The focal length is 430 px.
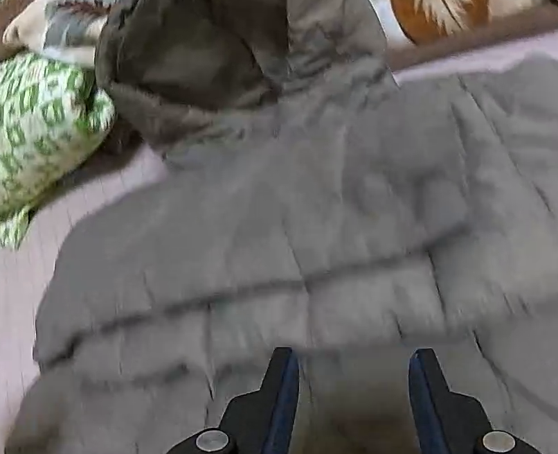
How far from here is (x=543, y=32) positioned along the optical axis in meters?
0.390

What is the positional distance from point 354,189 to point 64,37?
483mm

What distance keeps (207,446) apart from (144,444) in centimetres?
20.7

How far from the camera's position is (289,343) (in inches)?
8.88

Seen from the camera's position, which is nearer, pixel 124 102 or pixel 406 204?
pixel 406 204

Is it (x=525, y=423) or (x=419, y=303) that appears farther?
(x=419, y=303)

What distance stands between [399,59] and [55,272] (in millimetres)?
444

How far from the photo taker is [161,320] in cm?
27.3

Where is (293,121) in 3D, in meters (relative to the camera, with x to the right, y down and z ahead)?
(0.012, -0.098, 0.390)

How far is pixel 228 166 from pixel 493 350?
0.241 meters

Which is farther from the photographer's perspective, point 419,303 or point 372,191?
point 372,191

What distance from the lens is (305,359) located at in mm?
222

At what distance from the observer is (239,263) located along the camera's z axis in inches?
9.97

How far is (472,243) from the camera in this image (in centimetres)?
19.8

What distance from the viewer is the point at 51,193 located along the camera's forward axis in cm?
71.7

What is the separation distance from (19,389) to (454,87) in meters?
0.550

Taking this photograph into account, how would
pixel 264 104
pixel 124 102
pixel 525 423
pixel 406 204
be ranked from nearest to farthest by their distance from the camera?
pixel 525 423 → pixel 406 204 → pixel 124 102 → pixel 264 104

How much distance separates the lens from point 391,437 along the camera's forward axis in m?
0.171

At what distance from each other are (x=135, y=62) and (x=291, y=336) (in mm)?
327

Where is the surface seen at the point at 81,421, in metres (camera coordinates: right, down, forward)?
(-0.156, 0.142, 0.274)

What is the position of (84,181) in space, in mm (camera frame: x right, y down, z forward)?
(-336, -80, 673)

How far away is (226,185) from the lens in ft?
1.039

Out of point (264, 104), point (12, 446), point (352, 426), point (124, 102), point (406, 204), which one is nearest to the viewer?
point (352, 426)
